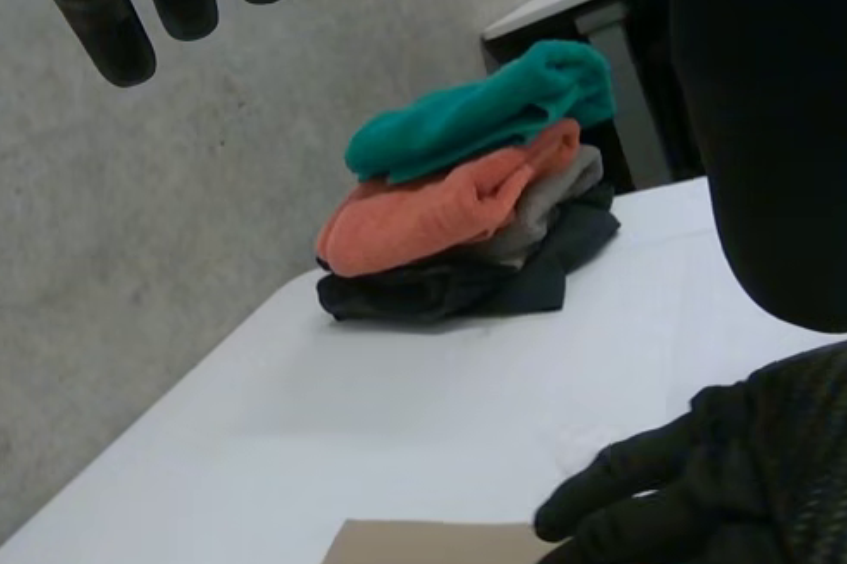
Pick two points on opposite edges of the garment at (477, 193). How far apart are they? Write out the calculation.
True size ~ 24.3 cm
Edges: (318, 244), (568, 164)
Apparent size = sqrt((568 - 318)**2 + (244 - 164)**2) = 262 px
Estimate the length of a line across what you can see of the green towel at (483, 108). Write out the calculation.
True size ~ 24.1 cm
Edges: (347, 149), (608, 71)
Apparent size = sqrt((608 - 347)**2 + (149 - 71)**2) = 272 px
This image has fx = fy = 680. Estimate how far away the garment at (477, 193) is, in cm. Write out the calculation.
Distance = focal length * true size / apparent size = 680 * 24.3 / 262 = 63.1 cm
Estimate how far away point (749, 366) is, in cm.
38.8
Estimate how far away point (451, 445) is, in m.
0.437
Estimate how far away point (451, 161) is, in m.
0.570
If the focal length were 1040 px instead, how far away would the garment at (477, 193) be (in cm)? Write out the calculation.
Distance = focal length * true size / apparent size = 1040 * 24.3 / 262 = 96.5 cm
